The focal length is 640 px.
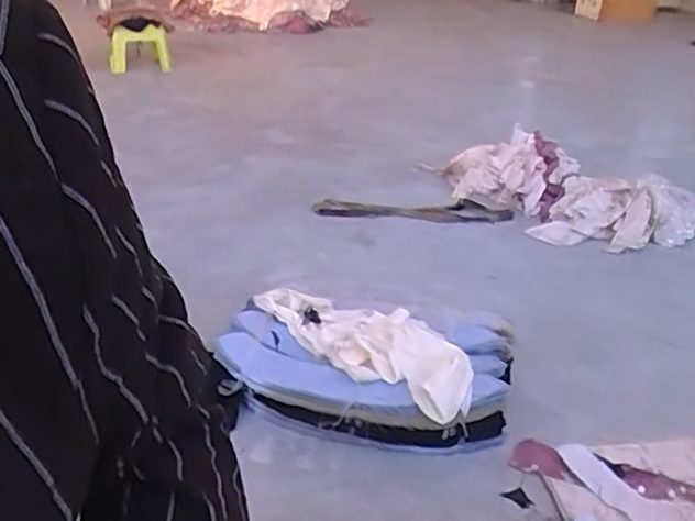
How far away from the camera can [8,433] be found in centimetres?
18.5

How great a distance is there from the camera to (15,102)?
18.1 centimetres

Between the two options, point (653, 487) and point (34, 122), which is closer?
point (34, 122)

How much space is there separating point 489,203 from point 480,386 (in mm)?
973

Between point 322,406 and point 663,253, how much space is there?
3.658 ft

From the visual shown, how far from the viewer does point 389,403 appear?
0.948 meters

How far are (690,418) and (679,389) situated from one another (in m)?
0.054

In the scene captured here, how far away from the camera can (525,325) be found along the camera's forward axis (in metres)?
1.319

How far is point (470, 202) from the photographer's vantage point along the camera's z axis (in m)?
1.875

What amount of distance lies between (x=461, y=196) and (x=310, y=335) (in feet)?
3.192

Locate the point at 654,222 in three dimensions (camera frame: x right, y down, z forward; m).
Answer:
(0.809, -0.100, 1.693)

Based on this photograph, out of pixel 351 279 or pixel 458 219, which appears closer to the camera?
pixel 351 279

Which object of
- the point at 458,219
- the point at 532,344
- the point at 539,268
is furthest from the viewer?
the point at 458,219

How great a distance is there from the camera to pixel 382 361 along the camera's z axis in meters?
0.987

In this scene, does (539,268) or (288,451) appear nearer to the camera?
(288,451)

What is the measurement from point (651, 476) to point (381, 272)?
739 millimetres

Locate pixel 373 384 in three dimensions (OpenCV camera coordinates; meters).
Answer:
(0.039, 0.185, 0.962)

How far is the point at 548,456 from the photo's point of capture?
1.017 meters

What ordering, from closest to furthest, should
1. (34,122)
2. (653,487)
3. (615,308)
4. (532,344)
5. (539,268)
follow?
(34,122) → (653,487) → (532,344) → (615,308) → (539,268)

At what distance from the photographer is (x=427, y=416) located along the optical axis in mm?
945

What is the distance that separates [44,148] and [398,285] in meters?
1.322

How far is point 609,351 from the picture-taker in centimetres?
127.1

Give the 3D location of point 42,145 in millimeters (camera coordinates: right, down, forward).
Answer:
(-88, -33, 185)
